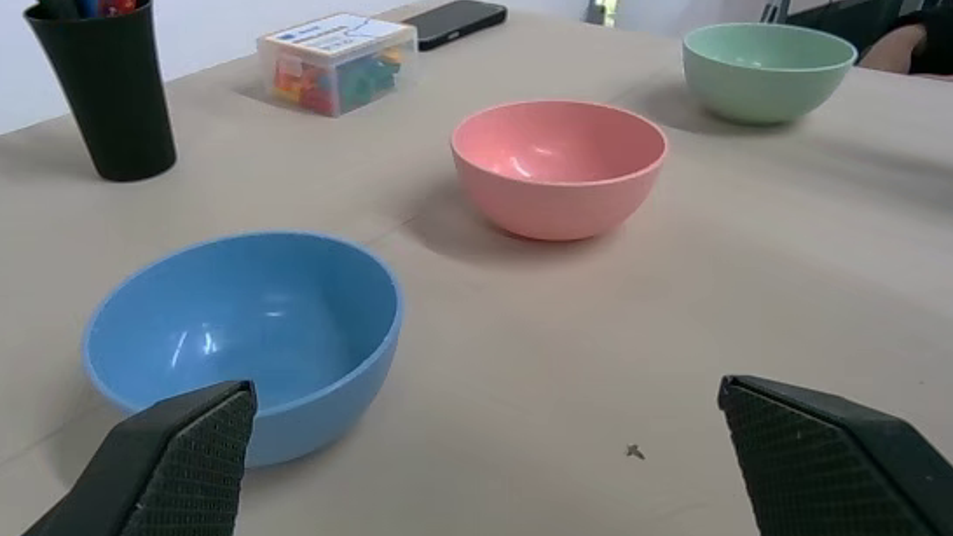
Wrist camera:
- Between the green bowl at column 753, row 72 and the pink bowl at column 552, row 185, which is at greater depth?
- The green bowl is farther.
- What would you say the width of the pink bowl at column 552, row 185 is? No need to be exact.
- Probably around 4 in.
